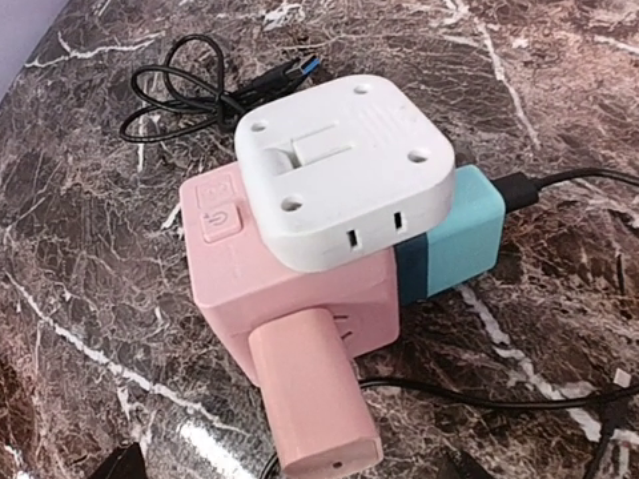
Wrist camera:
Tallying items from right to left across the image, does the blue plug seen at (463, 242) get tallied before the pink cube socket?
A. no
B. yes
B. yes

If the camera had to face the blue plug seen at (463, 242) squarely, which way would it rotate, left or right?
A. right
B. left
A. right

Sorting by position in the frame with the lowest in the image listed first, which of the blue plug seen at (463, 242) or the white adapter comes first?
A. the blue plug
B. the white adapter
A. the blue plug

